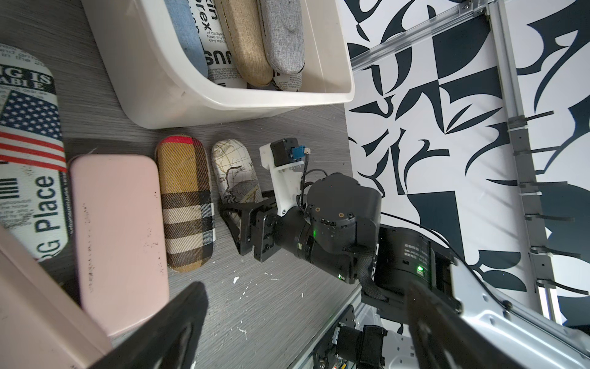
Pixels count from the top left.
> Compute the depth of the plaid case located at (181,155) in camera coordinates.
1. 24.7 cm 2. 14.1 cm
1.
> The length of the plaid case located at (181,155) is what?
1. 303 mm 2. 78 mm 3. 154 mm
3.
